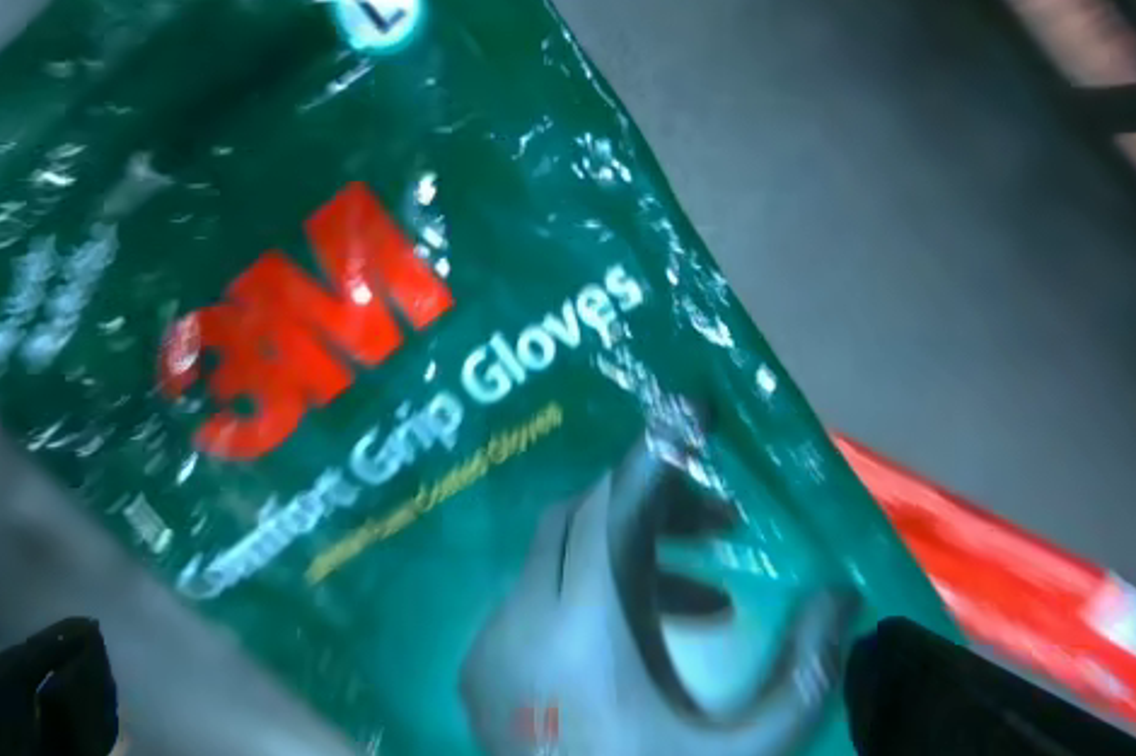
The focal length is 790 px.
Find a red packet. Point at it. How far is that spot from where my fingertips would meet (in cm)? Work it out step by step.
Where the fingertips would meet: at (484, 663), depth ≈ 9.5 cm
Red packet: at (999, 566), depth ≈ 17.8 cm
Forward = object depth − fingertip depth = 17.8 − 9.5 = 8.3 cm
Right of the fingertips ≈ 11.7 cm
Down from the fingertips ≈ 0.7 cm
Total distance = √(forward² + right² + down²) = √(8.3² + 11.7² + 0.7²) = 14.4 cm
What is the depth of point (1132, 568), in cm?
17.8
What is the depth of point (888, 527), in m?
0.17
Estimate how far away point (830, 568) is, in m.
0.18
